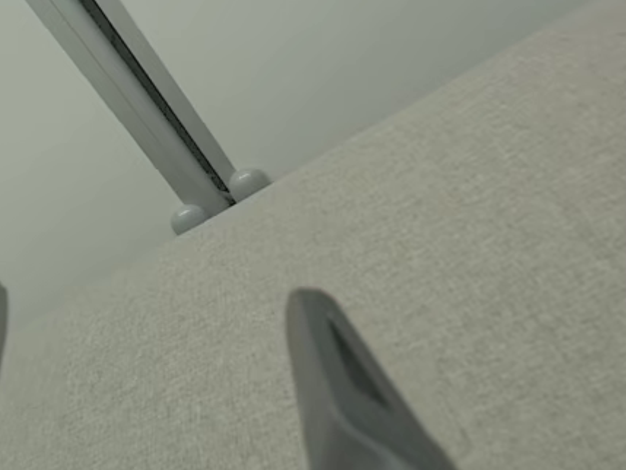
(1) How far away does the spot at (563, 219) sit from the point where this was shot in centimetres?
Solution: As far as I can tell, the spot at (563, 219) is 27.8 cm from the camera.
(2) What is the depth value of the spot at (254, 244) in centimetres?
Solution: The depth of the spot at (254, 244) is 37.4 cm.
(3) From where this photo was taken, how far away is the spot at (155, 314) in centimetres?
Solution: The distance between the camera and the spot at (155, 314) comes out to 36.5 cm.
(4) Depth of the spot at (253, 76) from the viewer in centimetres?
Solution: The range from the camera to the spot at (253, 76) is 67.9 cm.
